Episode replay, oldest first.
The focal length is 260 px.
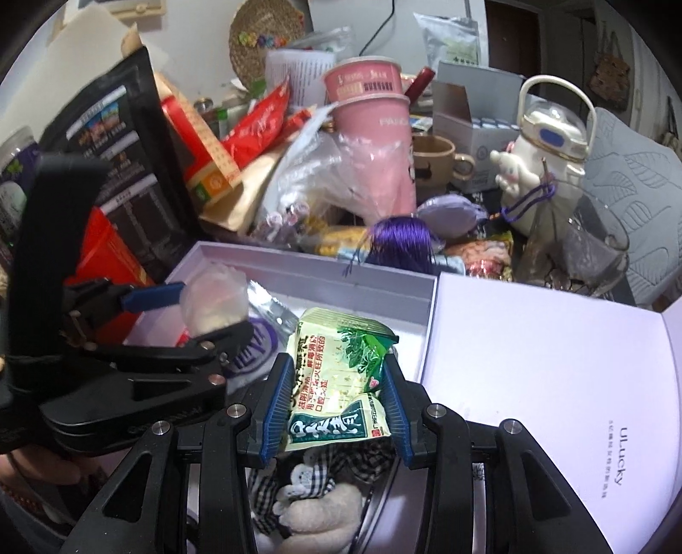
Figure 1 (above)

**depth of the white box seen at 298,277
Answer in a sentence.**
The camera is 8.3 inches from the white box seen at 298,277.

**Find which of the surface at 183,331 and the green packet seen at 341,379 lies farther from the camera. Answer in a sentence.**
The surface at 183,331 is more distant.

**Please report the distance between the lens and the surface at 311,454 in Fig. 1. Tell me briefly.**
4.1 inches or so.

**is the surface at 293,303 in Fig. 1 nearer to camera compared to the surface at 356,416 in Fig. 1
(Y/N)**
N.

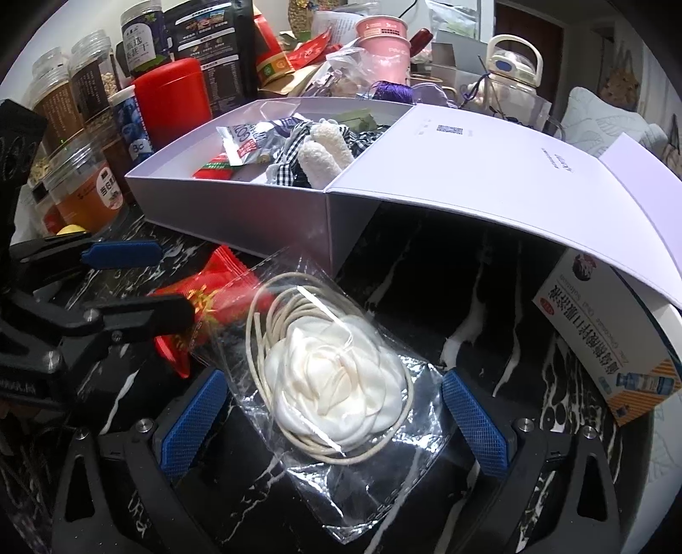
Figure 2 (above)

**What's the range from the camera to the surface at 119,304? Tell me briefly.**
3.0 inches from the camera.

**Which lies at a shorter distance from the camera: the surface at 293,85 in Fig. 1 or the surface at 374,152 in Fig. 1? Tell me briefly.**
Closer: the surface at 374,152 in Fig. 1

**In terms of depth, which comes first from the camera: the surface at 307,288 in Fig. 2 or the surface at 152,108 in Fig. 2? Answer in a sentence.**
That's the surface at 307,288 in Fig. 2.

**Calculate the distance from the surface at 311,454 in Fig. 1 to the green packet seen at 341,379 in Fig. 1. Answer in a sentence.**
I'd say 1.6 inches.

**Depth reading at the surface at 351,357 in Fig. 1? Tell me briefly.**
Somewhere near 4.6 inches.

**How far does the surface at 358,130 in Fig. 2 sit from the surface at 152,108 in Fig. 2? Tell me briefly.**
Close to 9.4 inches.

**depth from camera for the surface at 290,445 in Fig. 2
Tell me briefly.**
Depth: 3.9 inches.

